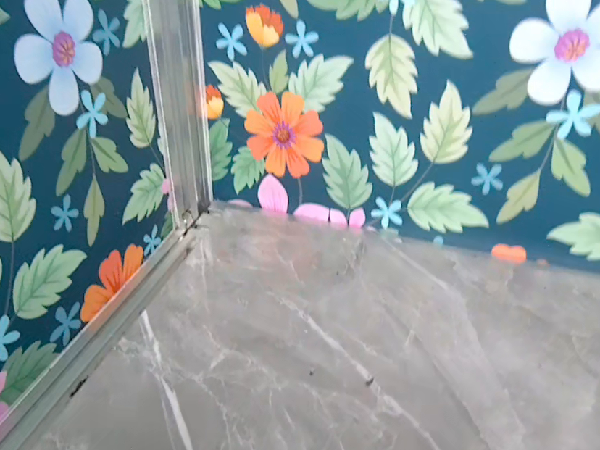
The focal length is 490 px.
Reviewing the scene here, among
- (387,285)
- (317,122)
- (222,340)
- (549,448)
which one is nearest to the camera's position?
(549,448)

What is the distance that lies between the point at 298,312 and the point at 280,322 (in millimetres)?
18

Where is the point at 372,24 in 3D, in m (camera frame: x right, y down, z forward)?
(0.063, -0.167, 0.430)

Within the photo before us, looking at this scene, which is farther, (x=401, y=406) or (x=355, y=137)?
(x=355, y=137)

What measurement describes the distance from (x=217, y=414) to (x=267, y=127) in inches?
11.30

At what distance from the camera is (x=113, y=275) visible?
1.550 feet

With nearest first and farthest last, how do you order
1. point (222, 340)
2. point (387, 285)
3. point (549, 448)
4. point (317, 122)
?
1. point (549, 448)
2. point (222, 340)
3. point (387, 285)
4. point (317, 122)

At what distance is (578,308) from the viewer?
0.404 m

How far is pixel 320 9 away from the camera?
1.437 ft

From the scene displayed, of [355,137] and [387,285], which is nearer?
[387,285]

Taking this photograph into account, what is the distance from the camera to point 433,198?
0.487 meters

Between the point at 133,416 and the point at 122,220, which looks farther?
the point at 122,220

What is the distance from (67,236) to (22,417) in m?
0.136

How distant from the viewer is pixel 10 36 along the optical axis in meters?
0.326

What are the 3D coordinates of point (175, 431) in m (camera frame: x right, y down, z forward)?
(-0.079, 0.121, 0.305)

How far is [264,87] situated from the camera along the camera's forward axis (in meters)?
0.489

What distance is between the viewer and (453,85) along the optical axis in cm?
43.4

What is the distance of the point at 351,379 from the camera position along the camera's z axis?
1.117ft

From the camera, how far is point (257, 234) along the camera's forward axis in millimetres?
485

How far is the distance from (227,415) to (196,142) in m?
0.292

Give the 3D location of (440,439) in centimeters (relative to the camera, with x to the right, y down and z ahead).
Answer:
(8.7, 12.5, 30.4)

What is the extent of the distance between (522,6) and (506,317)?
235mm

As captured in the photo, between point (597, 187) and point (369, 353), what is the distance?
0.257 meters
